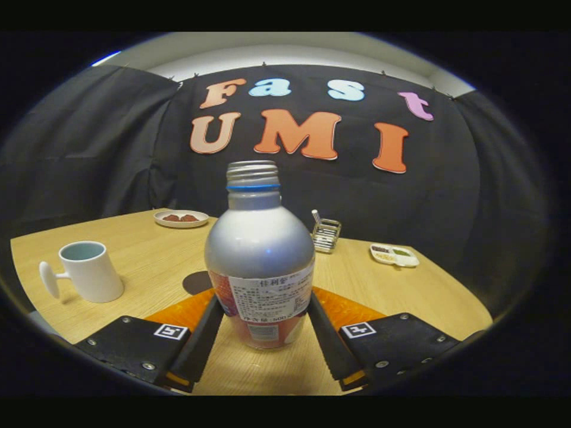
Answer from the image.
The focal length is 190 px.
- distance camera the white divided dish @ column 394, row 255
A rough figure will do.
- 53 cm
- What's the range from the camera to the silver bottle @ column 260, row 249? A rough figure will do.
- 9 cm
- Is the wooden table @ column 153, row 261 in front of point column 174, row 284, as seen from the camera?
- No
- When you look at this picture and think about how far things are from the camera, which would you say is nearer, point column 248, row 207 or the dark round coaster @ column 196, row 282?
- Point column 248, row 207
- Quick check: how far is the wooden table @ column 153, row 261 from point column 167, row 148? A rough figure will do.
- 93 cm
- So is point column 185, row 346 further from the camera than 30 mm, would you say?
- Yes
